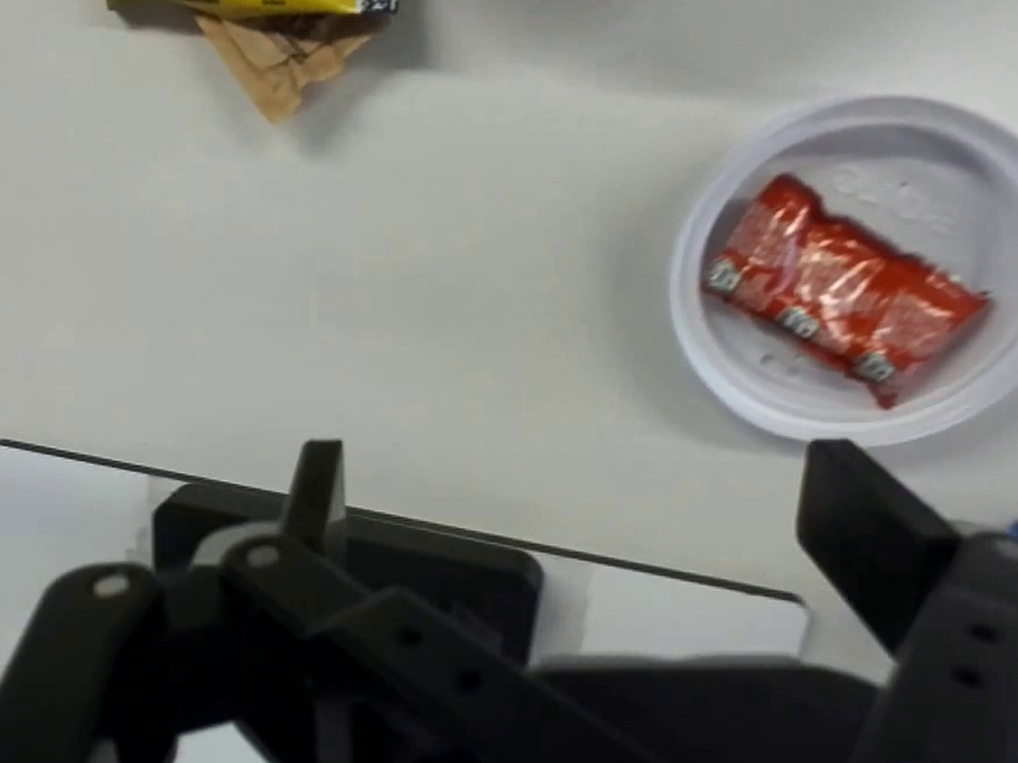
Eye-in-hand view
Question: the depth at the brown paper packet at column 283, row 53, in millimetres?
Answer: 248 millimetres

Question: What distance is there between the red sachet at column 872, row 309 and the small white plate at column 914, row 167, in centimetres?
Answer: 3.6 centimetres

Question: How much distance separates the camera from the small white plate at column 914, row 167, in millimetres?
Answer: 211 millimetres

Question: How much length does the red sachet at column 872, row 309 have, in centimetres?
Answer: 6.1 centimetres

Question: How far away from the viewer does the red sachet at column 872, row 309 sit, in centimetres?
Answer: 21.9 centimetres

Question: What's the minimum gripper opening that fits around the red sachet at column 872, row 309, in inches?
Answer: 1.3 inches

